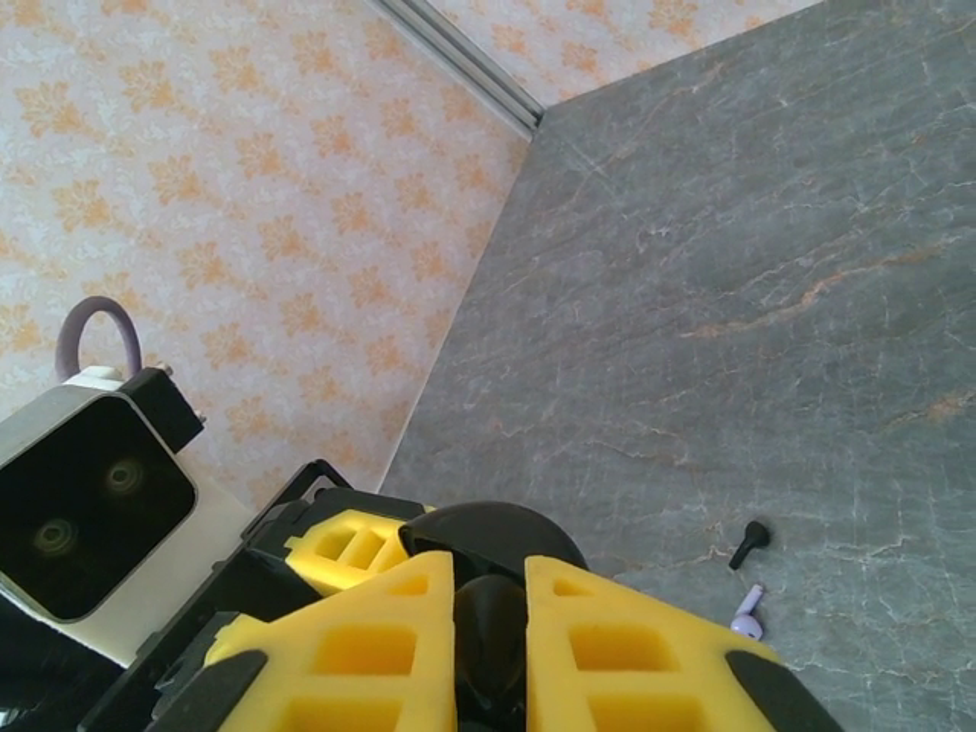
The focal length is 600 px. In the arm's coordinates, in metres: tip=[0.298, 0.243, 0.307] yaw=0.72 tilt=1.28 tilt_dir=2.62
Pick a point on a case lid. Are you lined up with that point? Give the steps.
Case lid: at (497, 526)
Where the gripper would land if lowered vertically: (512, 590)
Offset right in the image: about -0.007 m
Offset up in the image: about 0.014 m
Image right, in the arm's axes = (cos(yaw), sin(yaw)) = (cos(0.72), sin(0.72)) = (0.752, 0.659)
Image up, in the arm's axes = (-sin(yaw), cos(yaw)) = (-0.659, 0.752)
Move = offset right * image right + offset up * image up = -0.007 * (0.752, 0.659) + 0.014 * (-0.659, 0.752) = (-0.014, 0.006) m
Goal = tip + move = (0.298, 0.243) + (-0.014, 0.006) = (0.284, 0.249) m
Length of the move = sqrt((-0.014)^2 + 0.006^2) = 0.015 m
Lined up (within 0.02 m)? 0.015 < 0.02, so yes
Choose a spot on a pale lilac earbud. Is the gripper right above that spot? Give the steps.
Pale lilac earbud: at (746, 612)
Where the gripper would land if lowered vertically: (512, 590)
Offset right in the image: about -0.096 m (measured in the arm's xy plane; from this camera angle, the point appears right of the landing spot)
Offset up in the image: about 0.071 m (measured in the arm's xy plane; from this camera angle, the point appears below the landing spot)
Image right, in the arm's axes = (cos(yaw), sin(yaw)) = (cos(0.72), sin(0.72)) = (0.752, 0.659)
Image up, in the arm's axes = (-sin(yaw), cos(yaw)) = (-0.659, 0.752)
Move = offset right * image right + offset up * image up = -0.096 * (0.752, 0.659) + 0.071 * (-0.659, 0.752) = (-0.119, -0.010) m
Goal = tip + move = (0.298, 0.243) + (-0.119, -0.010) = (0.179, 0.233) m
Length of the move = sqrt((-0.119)^2 + (-0.010)^2) = 0.119 m
Lined up (within 0.02 m)? 0.119 >= 0.02, so no
